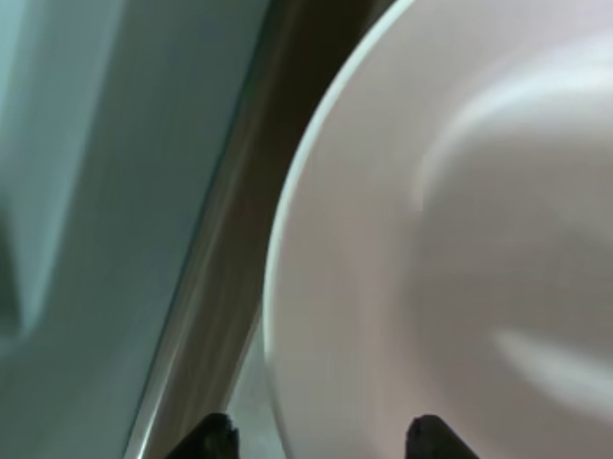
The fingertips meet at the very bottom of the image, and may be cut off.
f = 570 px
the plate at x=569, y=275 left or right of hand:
right
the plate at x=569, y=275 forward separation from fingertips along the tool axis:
1.1 inches
